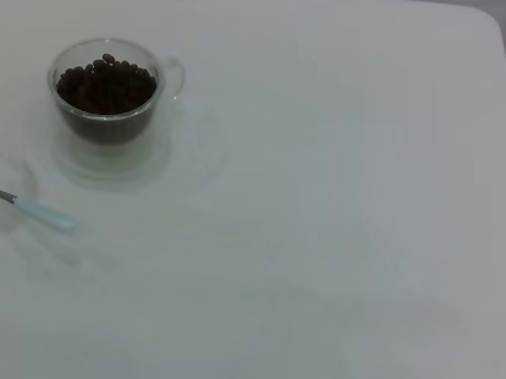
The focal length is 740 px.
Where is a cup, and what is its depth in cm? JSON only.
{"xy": [94, 128], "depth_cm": 54.7}
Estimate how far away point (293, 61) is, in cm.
67.5
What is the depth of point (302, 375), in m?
0.510
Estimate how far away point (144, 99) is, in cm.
55.9
